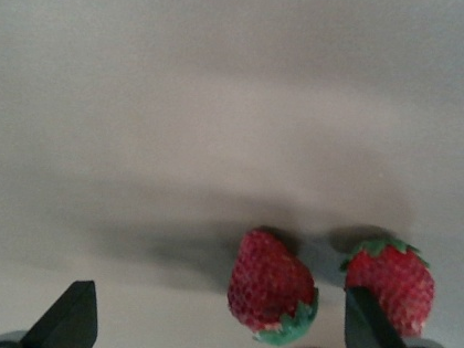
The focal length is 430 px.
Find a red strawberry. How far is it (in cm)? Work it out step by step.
Pixel: (272, 295)
Edges: (236, 258), (307, 329)
Span in pixels = sqrt((307 - 236)**2 + (329 - 258)**2) = 100 px
Actual span ~ 3.4 cm
Distance from the camera = focal length * actual span / span in pixels = 430 * 3.4 / 100 = 14.6 cm
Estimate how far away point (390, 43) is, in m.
0.129
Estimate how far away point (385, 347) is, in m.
0.112
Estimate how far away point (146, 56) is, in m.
0.136
